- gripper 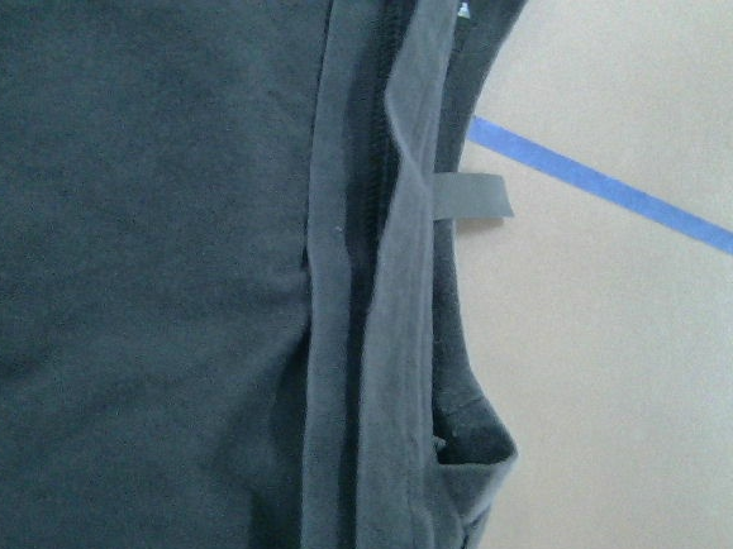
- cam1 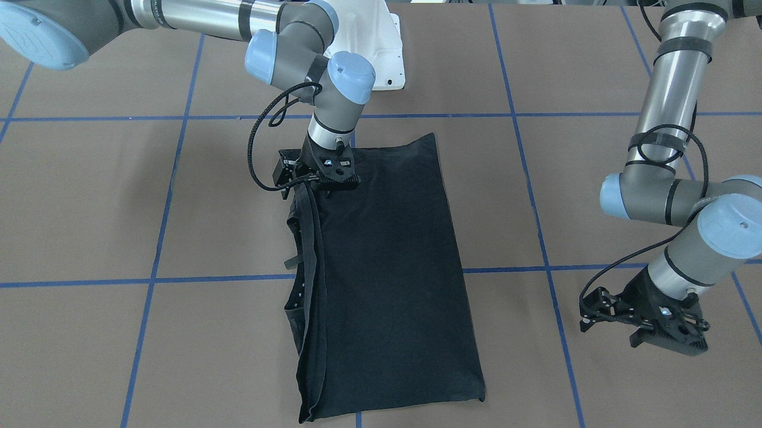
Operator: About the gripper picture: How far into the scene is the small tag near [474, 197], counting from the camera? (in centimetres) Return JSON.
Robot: {"answer_cm": 20.4}
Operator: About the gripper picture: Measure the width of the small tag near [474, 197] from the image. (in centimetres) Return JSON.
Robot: {"answer_cm": 1.6}
